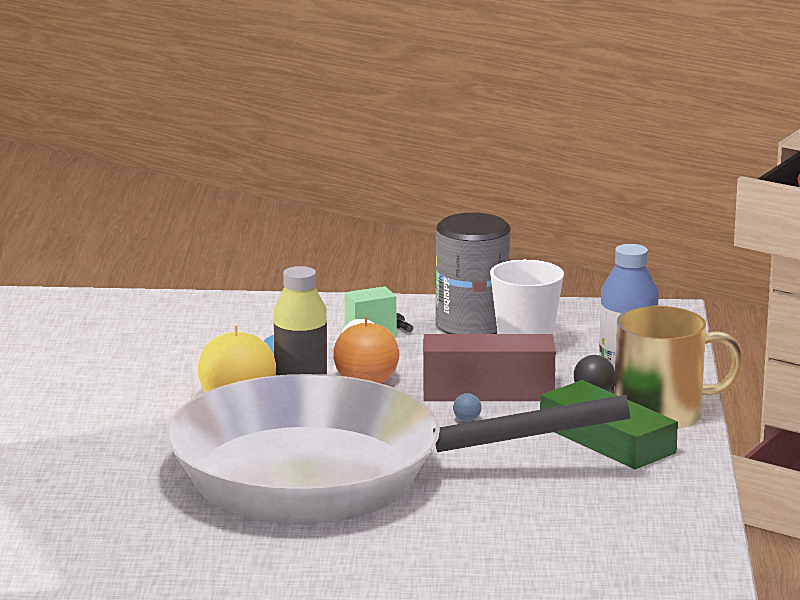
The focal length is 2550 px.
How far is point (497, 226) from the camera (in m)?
2.525
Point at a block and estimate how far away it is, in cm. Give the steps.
Location: (372, 307)
Endpoints: (344, 312), (395, 312)
Apparent size = 395 - 344 = 51 px
Actual size ≈ 5.1 cm
Distance from the camera = focal length × actual size / apparent size = 2550 × 5.1 / 51 = 255.0 cm
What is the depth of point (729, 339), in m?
2.351
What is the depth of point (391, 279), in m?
5.111
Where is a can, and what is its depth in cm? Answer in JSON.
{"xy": [468, 271], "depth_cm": 251.2}
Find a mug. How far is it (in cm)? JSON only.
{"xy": [668, 361], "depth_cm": 231.5}
